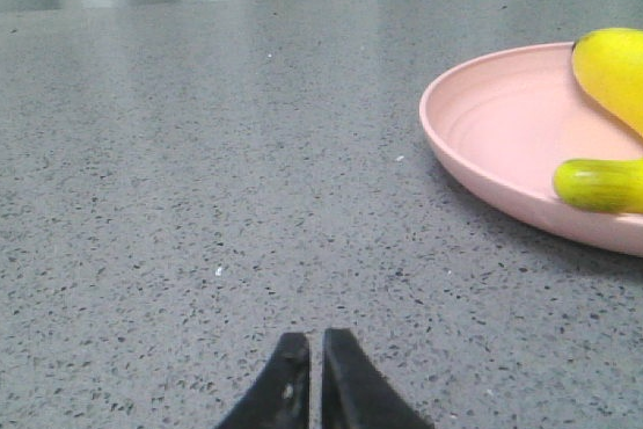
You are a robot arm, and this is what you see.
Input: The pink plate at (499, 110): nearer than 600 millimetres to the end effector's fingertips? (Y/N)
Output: Y.
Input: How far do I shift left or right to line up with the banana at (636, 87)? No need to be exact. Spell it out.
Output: One hundred fifty-one millimetres to the right.
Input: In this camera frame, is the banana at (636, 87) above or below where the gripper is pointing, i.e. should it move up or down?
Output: Up.
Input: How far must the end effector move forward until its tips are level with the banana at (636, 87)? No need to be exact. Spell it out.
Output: One hundred seventy-two millimetres.
